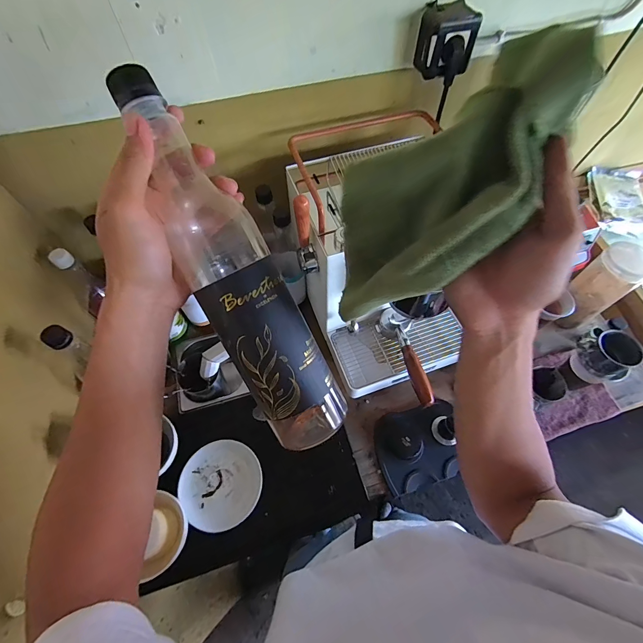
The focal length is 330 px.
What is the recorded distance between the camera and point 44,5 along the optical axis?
0.402m

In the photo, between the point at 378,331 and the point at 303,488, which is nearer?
the point at 303,488

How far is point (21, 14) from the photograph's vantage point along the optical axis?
39.9 centimetres

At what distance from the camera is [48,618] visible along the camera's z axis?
0.684 feet

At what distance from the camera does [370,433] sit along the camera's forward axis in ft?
2.248

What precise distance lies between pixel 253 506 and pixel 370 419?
0.279m

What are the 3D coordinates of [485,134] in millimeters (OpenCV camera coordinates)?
(96, -109, 192)

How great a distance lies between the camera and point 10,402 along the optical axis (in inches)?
16.93

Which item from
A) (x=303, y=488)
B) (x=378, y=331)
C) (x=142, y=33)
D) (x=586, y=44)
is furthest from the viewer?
(x=378, y=331)

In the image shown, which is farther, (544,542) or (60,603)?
(544,542)

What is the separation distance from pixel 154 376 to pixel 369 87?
58.9 centimetres

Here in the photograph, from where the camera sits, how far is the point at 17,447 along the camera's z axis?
1.383 ft

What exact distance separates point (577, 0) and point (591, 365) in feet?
2.061

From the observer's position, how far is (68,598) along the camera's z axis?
0.214 metres

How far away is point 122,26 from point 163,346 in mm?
457

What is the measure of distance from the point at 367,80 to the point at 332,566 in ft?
2.373

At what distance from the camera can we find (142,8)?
1.378 ft

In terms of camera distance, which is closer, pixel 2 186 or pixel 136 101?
pixel 136 101

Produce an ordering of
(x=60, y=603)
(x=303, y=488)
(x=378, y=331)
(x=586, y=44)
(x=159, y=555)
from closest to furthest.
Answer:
(x=586, y=44) < (x=60, y=603) < (x=159, y=555) < (x=303, y=488) < (x=378, y=331)

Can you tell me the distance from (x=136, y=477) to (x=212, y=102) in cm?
55.1

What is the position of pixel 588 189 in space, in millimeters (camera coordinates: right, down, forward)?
(778, -384, 958)

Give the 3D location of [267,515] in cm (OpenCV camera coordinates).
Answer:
(-9.7, 35.1, 59.5)

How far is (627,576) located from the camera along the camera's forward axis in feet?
0.714
